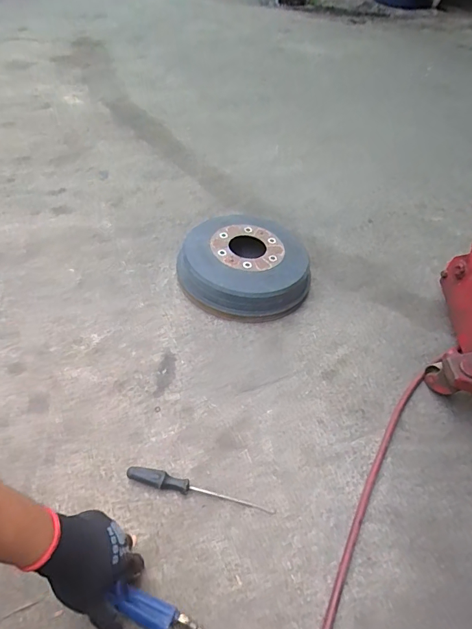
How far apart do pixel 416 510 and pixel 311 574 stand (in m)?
0.215

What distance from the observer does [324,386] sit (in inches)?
33.30

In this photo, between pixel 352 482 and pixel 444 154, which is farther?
pixel 444 154

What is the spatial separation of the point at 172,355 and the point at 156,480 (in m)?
0.270

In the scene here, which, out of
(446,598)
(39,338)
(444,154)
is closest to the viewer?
(446,598)

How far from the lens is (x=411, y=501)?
70.3 centimetres

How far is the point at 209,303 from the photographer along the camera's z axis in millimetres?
944

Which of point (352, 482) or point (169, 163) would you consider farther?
point (169, 163)

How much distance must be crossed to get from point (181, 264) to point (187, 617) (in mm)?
689

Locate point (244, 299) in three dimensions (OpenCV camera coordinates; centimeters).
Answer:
(1.8, -3.4, 91.2)

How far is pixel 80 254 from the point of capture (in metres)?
1.042

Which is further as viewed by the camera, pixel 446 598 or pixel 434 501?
pixel 434 501

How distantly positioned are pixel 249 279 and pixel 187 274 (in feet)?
0.476

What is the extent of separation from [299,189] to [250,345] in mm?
651

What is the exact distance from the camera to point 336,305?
1.022 meters

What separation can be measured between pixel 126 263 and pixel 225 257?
26.8 cm

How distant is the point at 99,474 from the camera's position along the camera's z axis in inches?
26.73

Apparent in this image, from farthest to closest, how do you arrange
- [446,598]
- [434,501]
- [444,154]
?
1. [444,154]
2. [434,501]
3. [446,598]

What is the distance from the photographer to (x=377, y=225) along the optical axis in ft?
4.127

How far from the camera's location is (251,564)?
61.4 cm

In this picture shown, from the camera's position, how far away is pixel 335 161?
1511 millimetres

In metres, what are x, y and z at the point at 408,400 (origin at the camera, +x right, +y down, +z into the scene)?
(0.350, 0.175, 0.841)

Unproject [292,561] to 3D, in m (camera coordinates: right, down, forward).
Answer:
(0.084, 0.372, 0.622)
